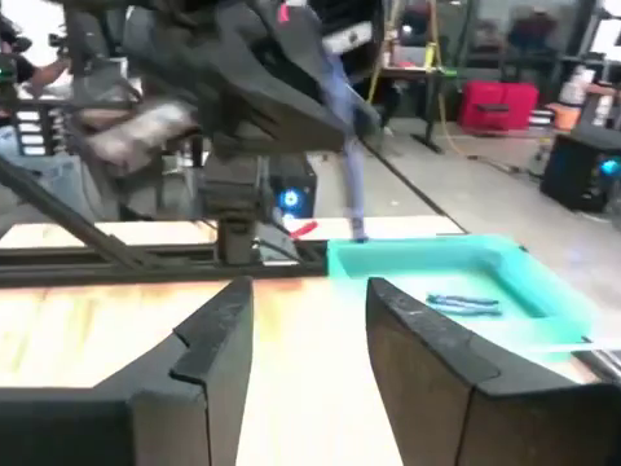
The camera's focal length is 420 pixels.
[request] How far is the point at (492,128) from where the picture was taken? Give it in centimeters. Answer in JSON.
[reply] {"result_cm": 494.4}
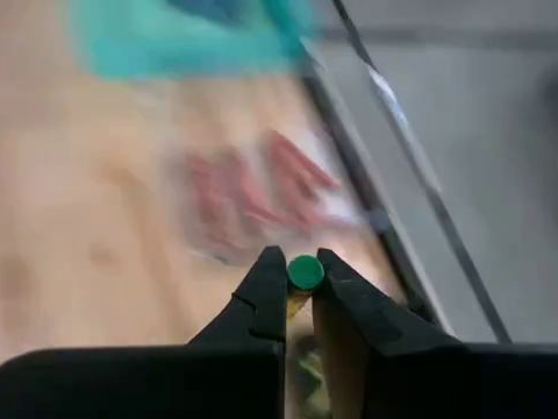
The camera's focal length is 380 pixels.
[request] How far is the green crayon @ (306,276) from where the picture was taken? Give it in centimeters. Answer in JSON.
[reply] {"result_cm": 9.2}
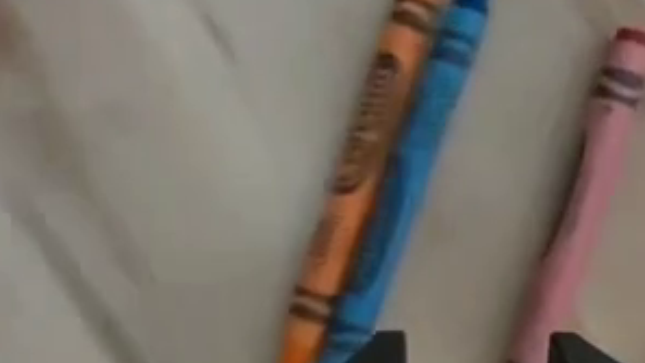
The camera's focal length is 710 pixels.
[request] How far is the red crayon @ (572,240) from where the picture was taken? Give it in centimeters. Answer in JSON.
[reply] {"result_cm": 13.5}
